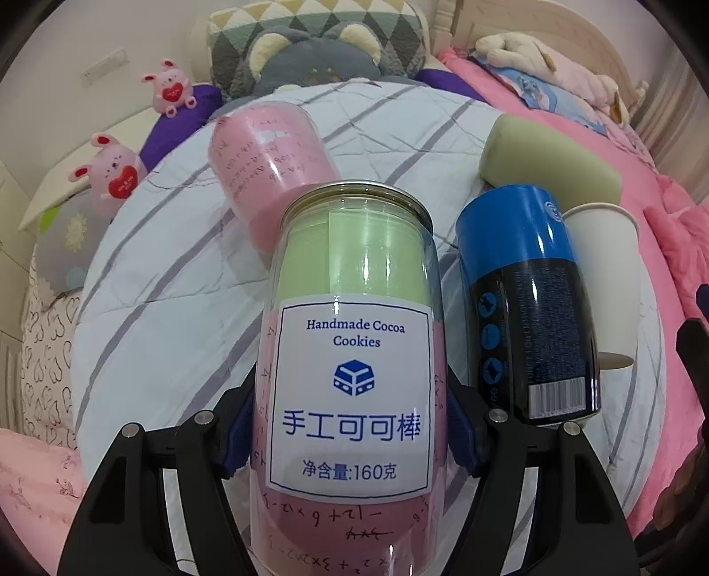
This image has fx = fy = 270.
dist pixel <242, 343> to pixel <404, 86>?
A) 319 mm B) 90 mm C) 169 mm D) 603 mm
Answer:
A)
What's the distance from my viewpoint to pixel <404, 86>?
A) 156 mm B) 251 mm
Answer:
B)
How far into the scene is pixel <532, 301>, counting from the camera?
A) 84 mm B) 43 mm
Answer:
A)
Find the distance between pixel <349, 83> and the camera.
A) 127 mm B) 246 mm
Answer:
B)
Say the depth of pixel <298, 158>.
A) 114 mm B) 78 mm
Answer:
A)
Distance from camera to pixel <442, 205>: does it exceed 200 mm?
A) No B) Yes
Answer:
A)
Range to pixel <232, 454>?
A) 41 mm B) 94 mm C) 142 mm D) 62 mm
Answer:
D)
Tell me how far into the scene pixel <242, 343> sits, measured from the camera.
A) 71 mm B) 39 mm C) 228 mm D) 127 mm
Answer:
D)
